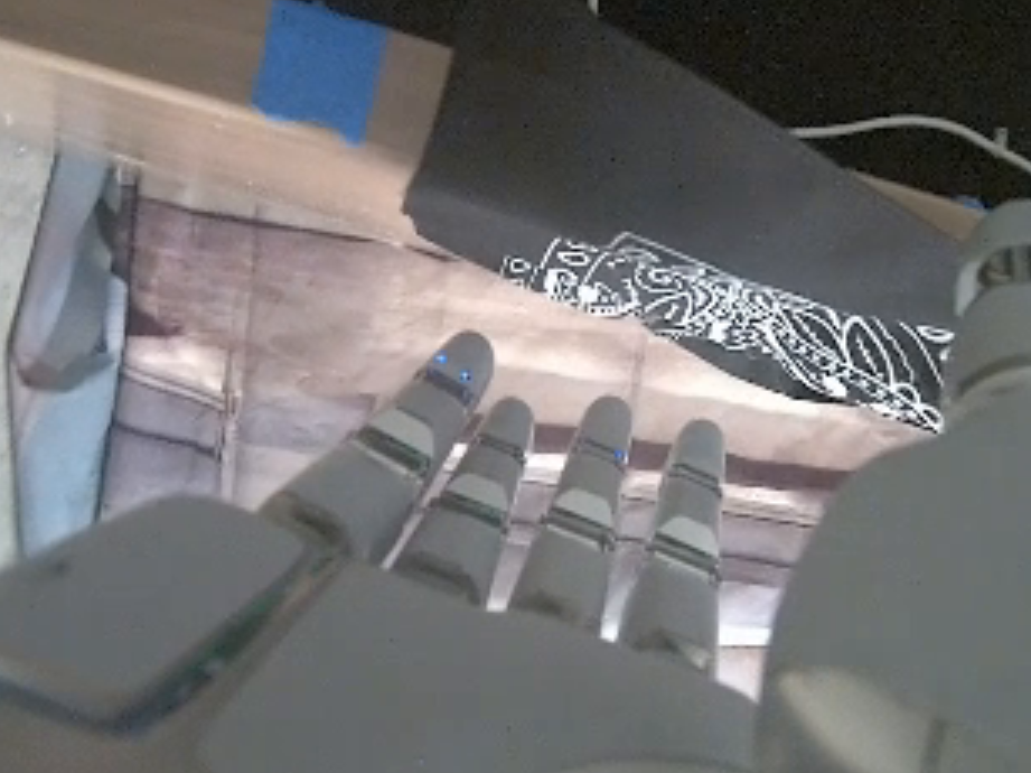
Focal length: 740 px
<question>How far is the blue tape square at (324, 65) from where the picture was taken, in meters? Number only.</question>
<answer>0.16</answer>
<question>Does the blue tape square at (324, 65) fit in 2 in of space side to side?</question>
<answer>yes</answer>
